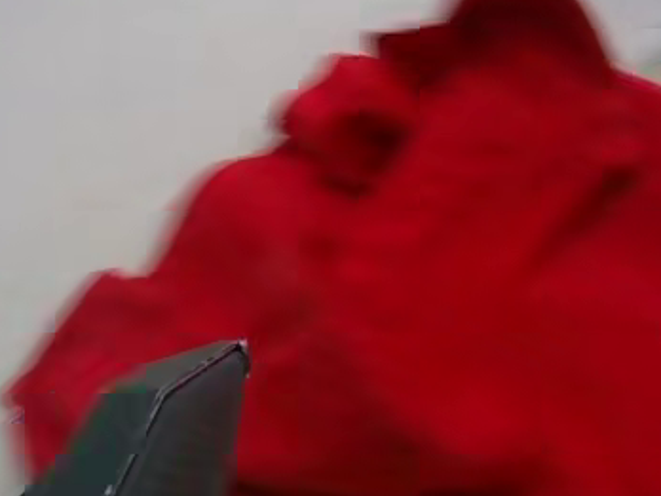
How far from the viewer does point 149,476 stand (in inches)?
2.72

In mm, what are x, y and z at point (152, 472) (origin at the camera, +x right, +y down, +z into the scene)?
(-16, 21, 70)

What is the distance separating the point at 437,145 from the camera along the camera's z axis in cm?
22.8

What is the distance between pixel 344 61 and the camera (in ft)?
0.854

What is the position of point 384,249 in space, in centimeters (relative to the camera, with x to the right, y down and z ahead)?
(1.5, 0.1, 19.9)

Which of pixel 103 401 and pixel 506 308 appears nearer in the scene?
pixel 103 401

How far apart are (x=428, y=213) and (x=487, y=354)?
0.052 meters

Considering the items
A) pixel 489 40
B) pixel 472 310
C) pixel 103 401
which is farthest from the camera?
pixel 489 40

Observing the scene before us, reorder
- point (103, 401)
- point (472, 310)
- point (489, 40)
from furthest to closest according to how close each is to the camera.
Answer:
point (489, 40) > point (472, 310) > point (103, 401)

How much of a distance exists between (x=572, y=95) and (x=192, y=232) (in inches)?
4.87

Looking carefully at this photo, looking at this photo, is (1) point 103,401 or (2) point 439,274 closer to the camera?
(1) point 103,401

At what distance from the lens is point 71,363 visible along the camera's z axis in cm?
20.1

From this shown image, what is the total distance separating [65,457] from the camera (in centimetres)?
7.0

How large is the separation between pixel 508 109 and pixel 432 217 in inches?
2.07

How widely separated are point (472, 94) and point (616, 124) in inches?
1.87

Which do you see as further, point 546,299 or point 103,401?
point 546,299

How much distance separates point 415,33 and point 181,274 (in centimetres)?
11.7

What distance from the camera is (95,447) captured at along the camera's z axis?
2.76 inches

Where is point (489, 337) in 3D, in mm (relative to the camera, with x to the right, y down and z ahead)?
(38, 21, 175)

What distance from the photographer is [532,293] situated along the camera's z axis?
0.190 metres

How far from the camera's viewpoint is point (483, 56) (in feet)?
0.829

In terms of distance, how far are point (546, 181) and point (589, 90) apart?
42 millimetres

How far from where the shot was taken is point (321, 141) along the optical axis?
0.783ft
